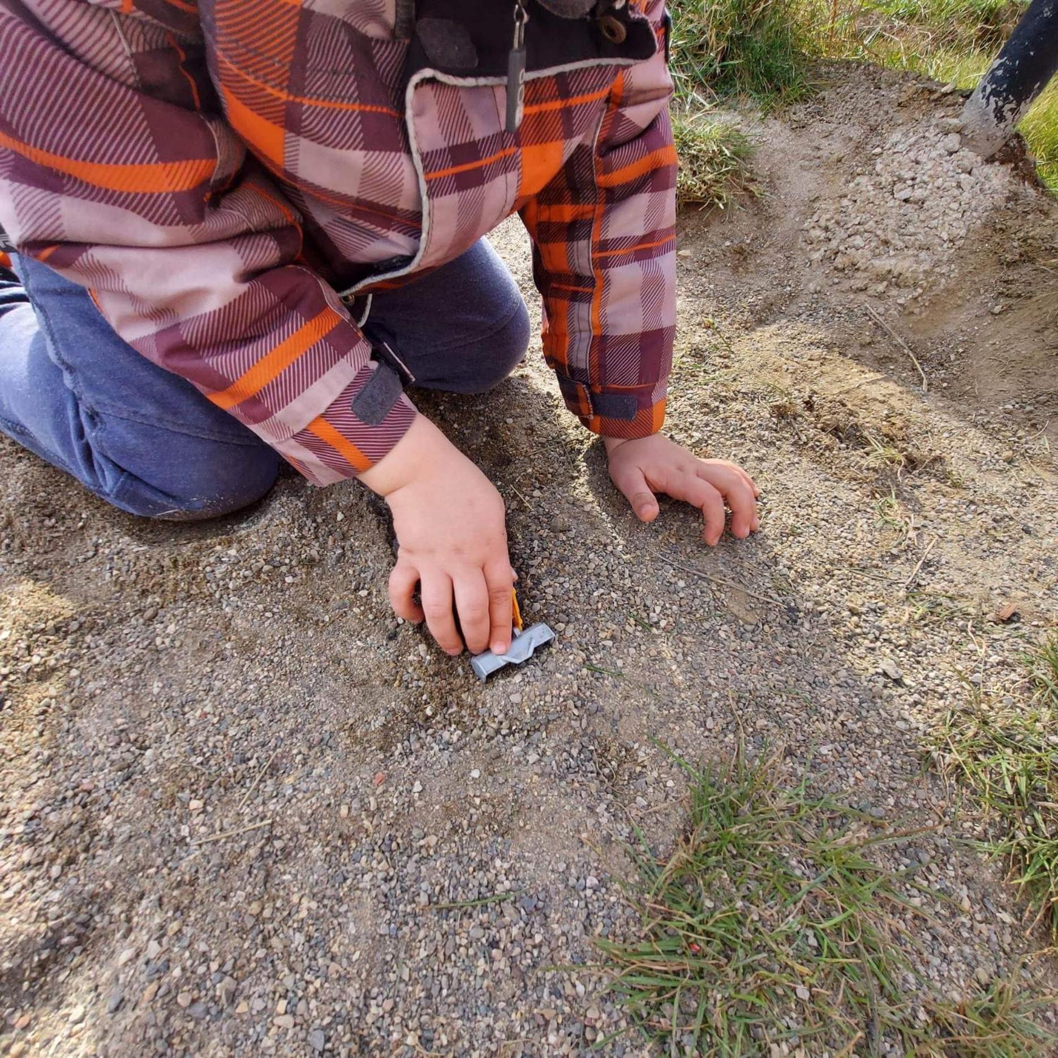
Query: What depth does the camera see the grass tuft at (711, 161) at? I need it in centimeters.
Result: 95.7 cm.
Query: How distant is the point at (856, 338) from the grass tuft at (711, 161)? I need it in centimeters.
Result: 26.9 cm.
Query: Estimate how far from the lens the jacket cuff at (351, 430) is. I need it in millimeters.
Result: 524 mm.
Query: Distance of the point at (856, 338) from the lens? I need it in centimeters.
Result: 83.1 cm.
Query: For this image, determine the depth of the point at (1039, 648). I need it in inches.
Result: 23.2 in.
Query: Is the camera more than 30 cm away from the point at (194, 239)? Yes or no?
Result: Yes.
